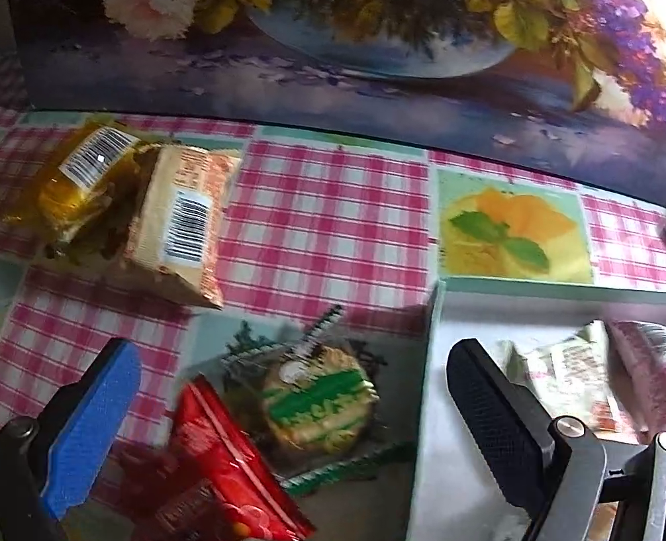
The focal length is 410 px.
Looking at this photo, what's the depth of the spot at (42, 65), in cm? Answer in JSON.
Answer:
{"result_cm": 25.0}
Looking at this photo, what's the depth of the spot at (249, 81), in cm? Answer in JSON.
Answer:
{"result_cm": 25.3}
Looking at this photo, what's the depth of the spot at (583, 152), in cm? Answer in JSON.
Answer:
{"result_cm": 25.1}
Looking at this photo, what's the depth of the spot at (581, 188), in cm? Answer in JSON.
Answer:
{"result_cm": 26.8}
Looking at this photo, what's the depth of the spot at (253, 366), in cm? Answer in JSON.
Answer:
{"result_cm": 18.4}
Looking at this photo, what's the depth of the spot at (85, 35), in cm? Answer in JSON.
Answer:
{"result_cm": 23.1}
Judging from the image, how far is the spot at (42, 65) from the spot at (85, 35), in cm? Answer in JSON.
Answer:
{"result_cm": 6.4}
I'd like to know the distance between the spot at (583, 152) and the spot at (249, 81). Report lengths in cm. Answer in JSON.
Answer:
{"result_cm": 24.9}
